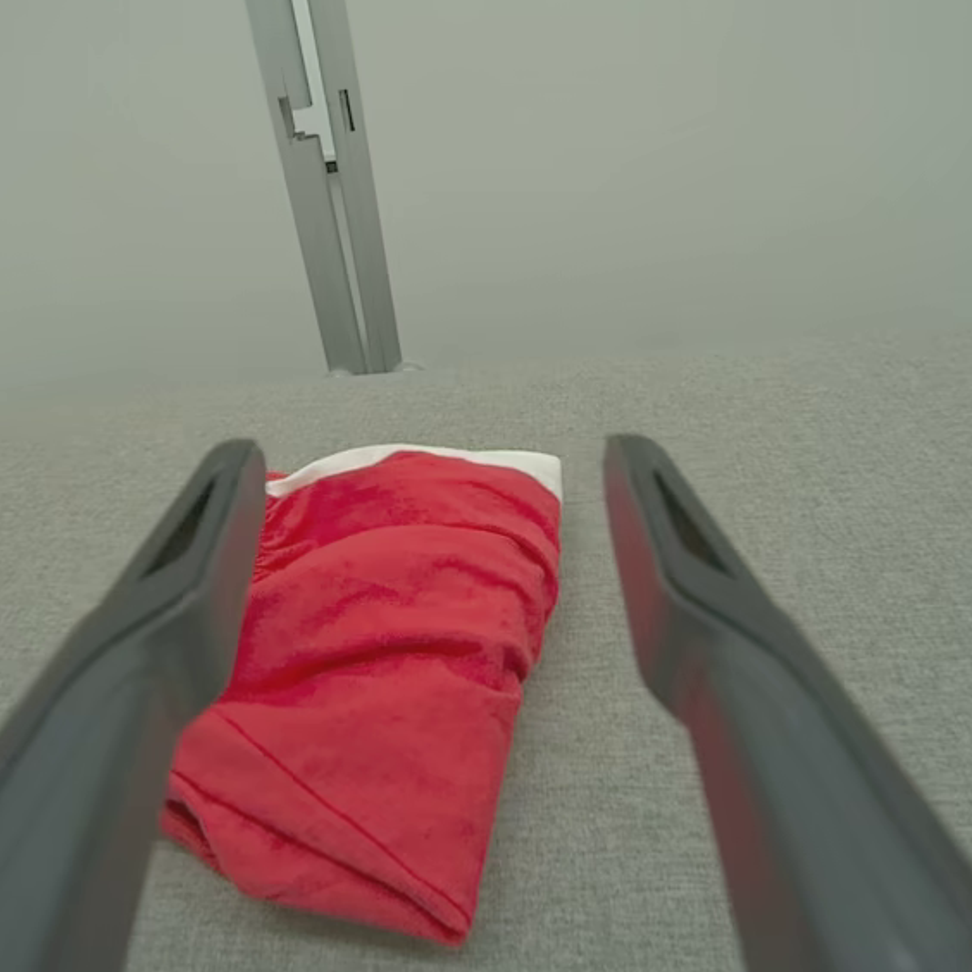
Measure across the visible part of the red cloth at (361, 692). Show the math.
Physical size ≈ 14.5 cm
Endpoints: (306, 908), (423, 452)
Size in pixels = √((423 - 306)² + (908 - 452)²) = 471 px
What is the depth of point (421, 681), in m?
0.235
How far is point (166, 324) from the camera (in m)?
0.851
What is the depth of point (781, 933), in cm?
6.0
